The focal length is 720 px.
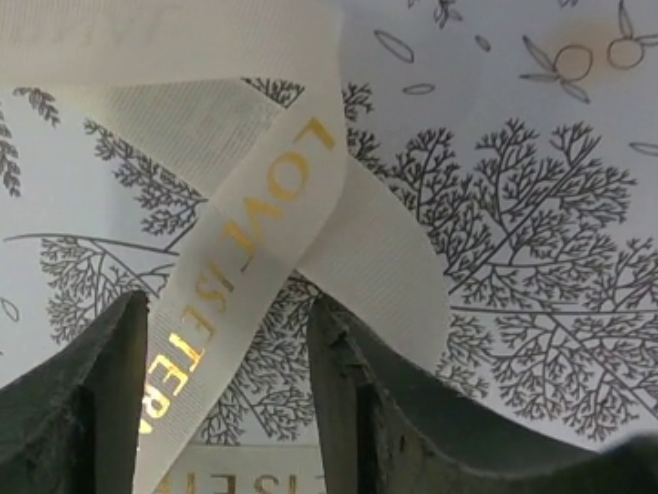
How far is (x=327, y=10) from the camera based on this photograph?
0.452ft

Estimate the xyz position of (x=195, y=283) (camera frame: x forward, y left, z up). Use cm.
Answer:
(16.1, 3.0, -0.8)

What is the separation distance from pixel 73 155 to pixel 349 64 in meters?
0.06

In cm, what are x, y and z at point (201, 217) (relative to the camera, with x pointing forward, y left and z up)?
(15.6, 2.8, 0.6)

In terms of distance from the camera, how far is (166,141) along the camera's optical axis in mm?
149

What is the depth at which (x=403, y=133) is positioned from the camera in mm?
147

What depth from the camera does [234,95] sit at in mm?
144

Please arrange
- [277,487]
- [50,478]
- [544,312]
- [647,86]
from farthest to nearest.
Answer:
[277,487] > [544,312] > [647,86] > [50,478]

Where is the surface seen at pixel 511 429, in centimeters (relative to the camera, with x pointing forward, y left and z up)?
(8.4, -2.0, -2.0)

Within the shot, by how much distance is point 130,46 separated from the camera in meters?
0.14

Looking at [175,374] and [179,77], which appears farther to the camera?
[175,374]

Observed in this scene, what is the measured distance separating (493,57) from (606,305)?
0.06m

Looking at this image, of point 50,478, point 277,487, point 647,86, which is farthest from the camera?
point 277,487

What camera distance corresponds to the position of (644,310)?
0.523 ft

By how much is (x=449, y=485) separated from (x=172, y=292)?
117 millimetres

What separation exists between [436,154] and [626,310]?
0.05 metres

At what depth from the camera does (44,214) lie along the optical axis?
0.16 meters

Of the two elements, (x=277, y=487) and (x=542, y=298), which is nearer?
(x=542, y=298)

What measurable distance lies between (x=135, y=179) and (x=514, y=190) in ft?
0.26

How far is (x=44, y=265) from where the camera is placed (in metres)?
0.17

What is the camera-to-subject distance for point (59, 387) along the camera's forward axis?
0.297ft

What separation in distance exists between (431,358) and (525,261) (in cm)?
3.0

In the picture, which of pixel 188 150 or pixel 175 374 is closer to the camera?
pixel 188 150
